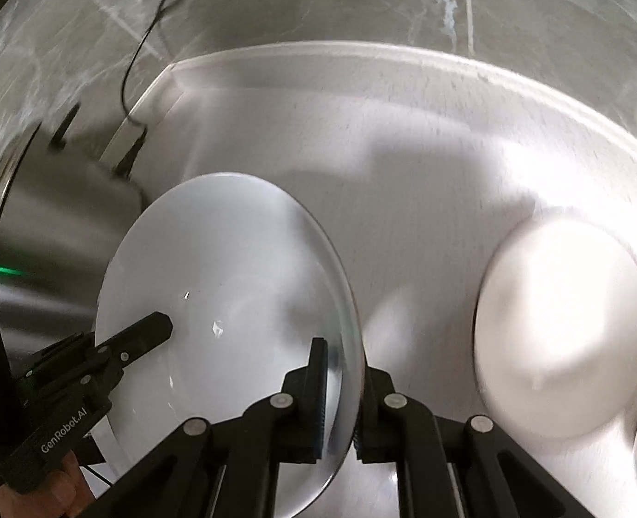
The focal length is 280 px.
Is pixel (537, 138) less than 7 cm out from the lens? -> No
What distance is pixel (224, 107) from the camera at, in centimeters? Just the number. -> 29.8
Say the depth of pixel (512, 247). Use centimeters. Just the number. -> 14.6
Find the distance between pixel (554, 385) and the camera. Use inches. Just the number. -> 4.4
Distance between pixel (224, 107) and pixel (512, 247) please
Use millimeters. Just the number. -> 332
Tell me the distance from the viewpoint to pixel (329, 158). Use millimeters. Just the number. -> 215
